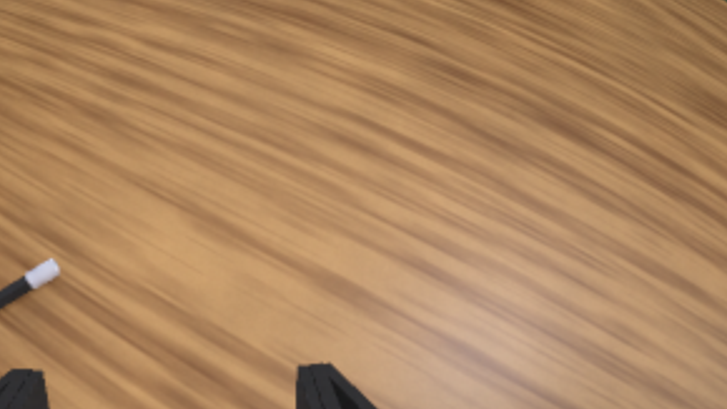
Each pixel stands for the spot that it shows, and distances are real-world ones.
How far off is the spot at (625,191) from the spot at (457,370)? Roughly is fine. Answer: About 13 cm.
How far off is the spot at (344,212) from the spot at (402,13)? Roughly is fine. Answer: About 13 cm.
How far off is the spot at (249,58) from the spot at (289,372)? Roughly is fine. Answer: About 16 cm.
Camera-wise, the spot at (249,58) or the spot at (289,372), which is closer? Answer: The spot at (289,372).
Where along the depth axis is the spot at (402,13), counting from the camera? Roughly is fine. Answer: About 31 cm.
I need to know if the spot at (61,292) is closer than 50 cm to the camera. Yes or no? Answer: Yes.
